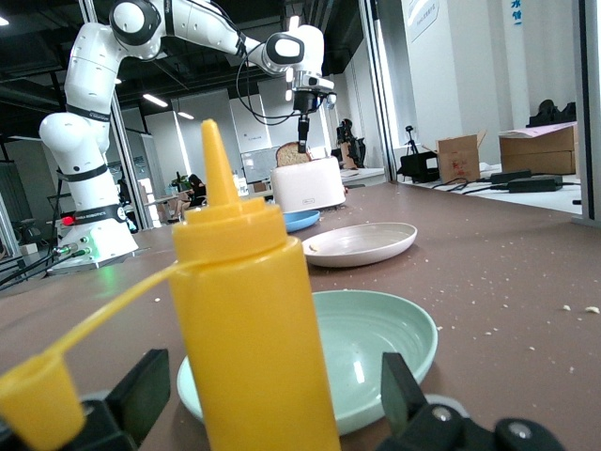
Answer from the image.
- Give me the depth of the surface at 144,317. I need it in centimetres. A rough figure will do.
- 50 cm
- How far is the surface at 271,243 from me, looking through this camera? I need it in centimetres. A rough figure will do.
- 11 cm
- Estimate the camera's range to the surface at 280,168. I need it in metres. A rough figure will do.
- 1.18 m
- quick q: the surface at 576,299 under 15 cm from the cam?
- no
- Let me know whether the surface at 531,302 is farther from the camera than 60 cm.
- no
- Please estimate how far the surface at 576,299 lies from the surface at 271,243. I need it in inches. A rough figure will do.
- 13 in
